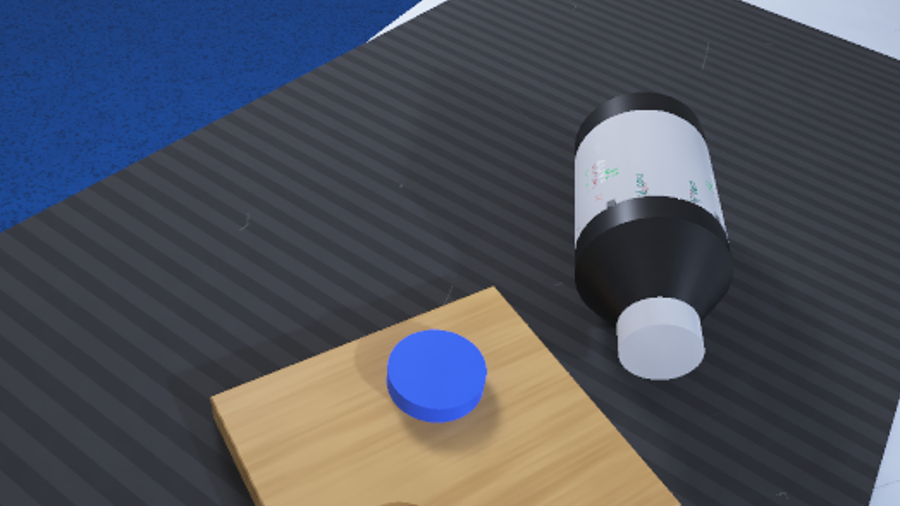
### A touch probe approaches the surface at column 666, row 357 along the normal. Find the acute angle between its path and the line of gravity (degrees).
approx. 90 deg

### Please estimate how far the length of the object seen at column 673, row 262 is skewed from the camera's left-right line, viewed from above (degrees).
approx. 83 deg

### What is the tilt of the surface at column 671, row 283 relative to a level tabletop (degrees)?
approx. 35 deg

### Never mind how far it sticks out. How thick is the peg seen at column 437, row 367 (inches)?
approx. 1.4 inches

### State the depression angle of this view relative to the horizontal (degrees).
approx. 43 deg

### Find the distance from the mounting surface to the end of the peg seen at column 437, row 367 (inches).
approx. 0.3 inches

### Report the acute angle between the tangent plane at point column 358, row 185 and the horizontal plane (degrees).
approx. 0 deg

